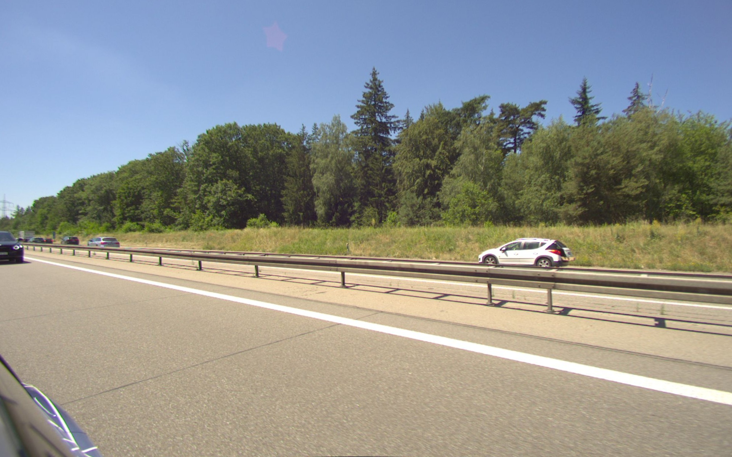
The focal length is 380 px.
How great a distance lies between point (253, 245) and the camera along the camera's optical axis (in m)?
47.3

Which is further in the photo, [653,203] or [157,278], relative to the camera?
[653,203]

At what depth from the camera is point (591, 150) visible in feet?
108

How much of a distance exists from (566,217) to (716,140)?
1906 cm

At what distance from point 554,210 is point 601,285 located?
3345cm

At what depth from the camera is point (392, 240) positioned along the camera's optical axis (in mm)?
34774

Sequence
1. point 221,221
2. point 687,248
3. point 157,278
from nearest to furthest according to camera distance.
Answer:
point 157,278 → point 687,248 → point 221,221

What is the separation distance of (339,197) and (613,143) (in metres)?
38.9

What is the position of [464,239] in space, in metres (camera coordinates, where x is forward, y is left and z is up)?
(30.60, -8.34, -0.99)

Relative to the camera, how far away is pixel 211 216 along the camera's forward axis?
75604mm

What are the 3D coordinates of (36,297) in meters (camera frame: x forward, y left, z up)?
(9.02, 7.67, -1.61)

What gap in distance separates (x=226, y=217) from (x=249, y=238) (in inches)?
1054

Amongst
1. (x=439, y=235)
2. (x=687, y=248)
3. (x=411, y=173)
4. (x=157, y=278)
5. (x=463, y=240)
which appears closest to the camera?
(x=157, y=278)

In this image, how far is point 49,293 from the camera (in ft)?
31.2

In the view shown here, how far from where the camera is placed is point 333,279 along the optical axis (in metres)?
11.8

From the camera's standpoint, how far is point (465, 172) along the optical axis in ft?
150

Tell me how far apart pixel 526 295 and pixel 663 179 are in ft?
138

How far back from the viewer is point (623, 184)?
114 feet

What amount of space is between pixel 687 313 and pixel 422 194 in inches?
1852

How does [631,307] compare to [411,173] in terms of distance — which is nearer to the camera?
[631,307]

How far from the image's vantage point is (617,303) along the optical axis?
730cm

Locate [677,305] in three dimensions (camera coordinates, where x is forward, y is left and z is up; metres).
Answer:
(7.21, -6.01, -1.45)

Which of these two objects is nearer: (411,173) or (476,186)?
(476,186)
